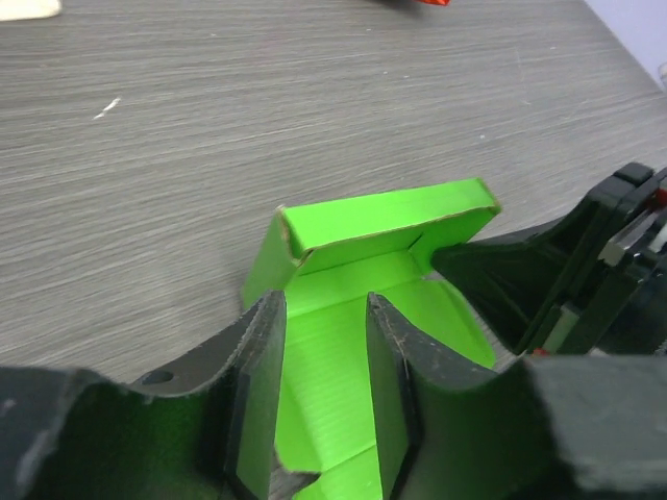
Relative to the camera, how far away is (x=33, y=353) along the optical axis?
0.19m

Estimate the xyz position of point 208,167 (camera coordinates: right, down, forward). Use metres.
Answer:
(-0.083, -0.056, 0.271)

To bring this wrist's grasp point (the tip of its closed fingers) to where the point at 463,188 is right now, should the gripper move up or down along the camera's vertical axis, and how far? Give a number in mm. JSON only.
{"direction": "up", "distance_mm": 53}

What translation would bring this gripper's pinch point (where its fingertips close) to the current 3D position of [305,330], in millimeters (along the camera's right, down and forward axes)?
(-13, 27, 86)

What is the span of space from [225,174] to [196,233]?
0.161 feet

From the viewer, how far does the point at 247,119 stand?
29.9 centimetres

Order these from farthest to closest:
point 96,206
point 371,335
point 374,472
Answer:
1. point 96,206
2. point 374,472
3. point 371,335

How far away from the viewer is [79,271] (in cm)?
21.7

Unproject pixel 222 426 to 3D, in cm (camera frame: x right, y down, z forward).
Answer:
(-1.7, 2.6, 6.2)

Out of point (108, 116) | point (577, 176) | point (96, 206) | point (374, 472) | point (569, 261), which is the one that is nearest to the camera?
point (569, 261)

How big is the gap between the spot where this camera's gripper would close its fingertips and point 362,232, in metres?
0.04

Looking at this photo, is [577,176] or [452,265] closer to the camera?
[452,265]

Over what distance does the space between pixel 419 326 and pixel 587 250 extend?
115mm

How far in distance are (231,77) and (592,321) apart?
0.29 meters

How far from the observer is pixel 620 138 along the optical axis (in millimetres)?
460

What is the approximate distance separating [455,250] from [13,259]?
0.794 ft

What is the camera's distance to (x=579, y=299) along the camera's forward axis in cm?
18.2

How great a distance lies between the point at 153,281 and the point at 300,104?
0.590 feet

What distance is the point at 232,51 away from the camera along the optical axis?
32.6 centimetres

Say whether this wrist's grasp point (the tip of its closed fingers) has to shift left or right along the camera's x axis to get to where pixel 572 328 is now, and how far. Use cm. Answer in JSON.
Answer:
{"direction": "right", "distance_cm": 10.8}

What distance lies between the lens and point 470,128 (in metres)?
0.38

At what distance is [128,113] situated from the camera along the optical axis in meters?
0.27

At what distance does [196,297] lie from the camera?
0.23m

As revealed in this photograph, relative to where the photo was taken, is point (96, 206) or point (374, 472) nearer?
point (374, 472)

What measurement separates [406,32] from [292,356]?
355mm

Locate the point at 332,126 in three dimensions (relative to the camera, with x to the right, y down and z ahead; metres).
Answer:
(-0.001, -0.099, 0.324)
